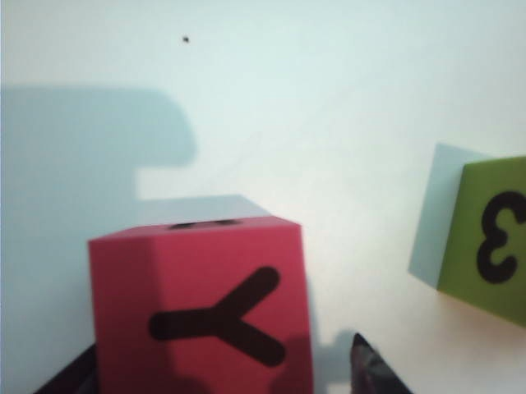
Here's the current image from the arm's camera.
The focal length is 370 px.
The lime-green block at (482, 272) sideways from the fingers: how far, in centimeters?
Around 7.9 centimeters to the right.

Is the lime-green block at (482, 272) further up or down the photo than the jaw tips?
In the photo, the lime-green block at (482, 272) appears further up.

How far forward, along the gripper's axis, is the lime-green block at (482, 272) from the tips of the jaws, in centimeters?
It's 3.3 centimeters.

